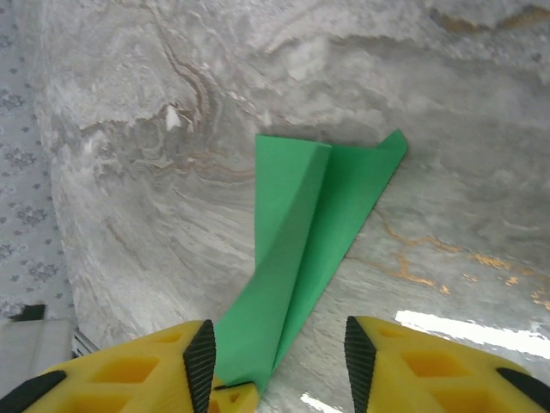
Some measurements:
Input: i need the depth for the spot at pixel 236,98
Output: 19.0 cm
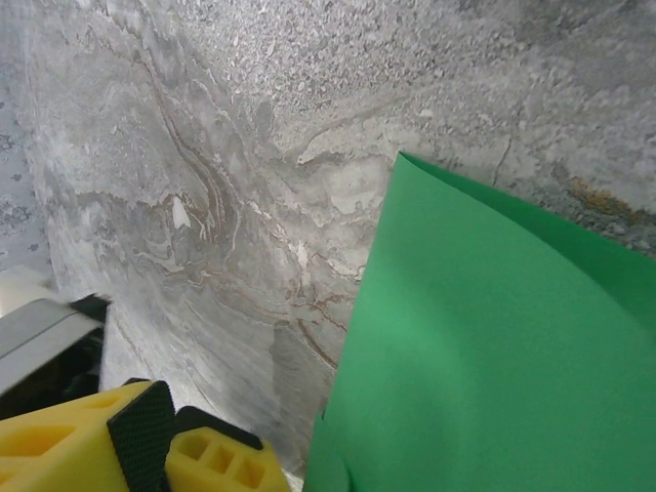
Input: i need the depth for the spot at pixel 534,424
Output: 7.9 cm
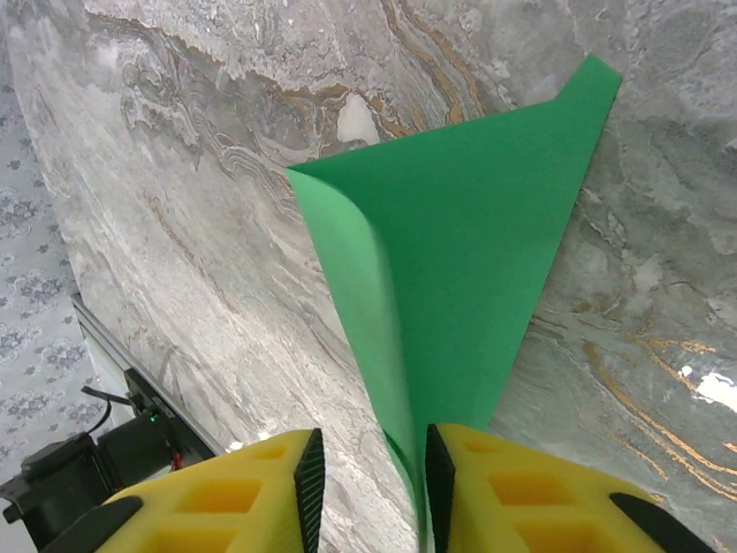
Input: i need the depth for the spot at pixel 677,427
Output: 11.9 cm
